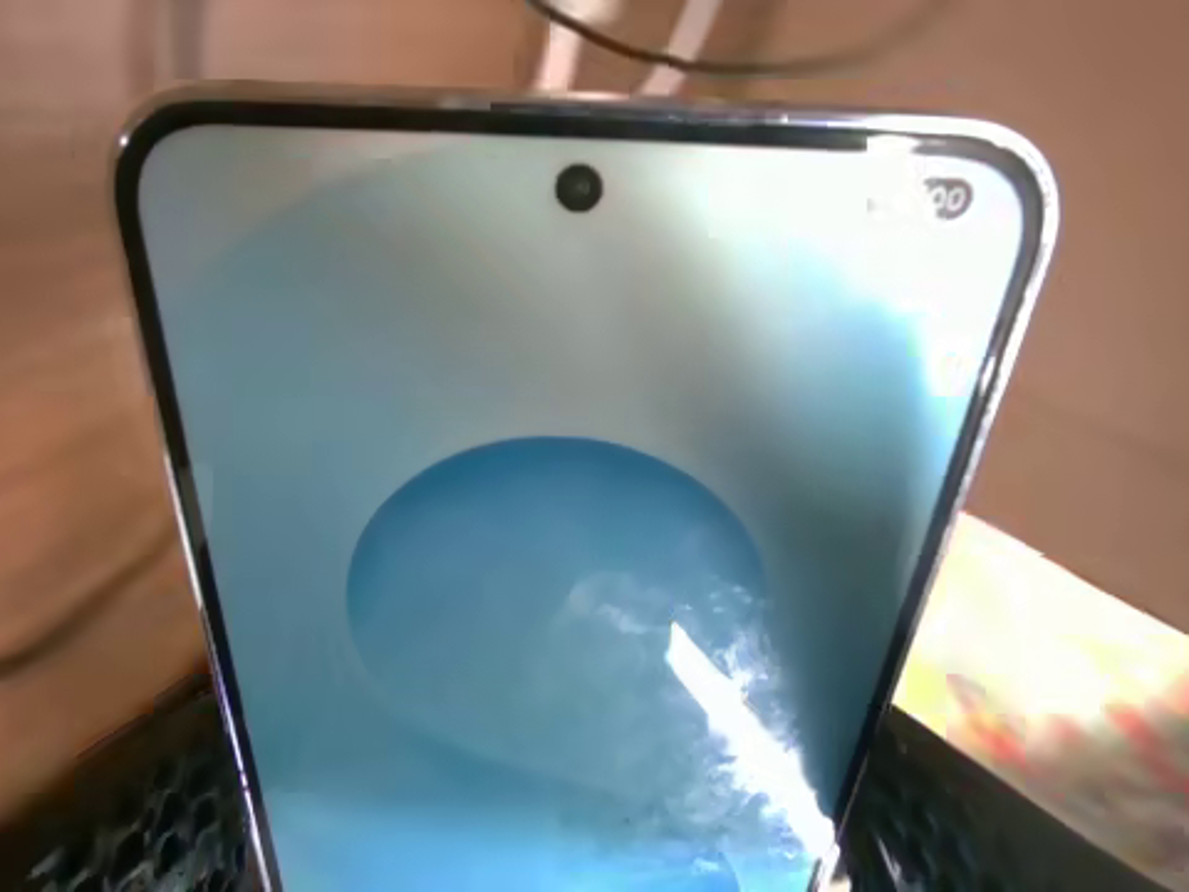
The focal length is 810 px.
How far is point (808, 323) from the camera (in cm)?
6.4
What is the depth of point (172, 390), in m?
0.068
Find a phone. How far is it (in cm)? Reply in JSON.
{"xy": [580, 348], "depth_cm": 6.6}
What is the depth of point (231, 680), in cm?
8.1
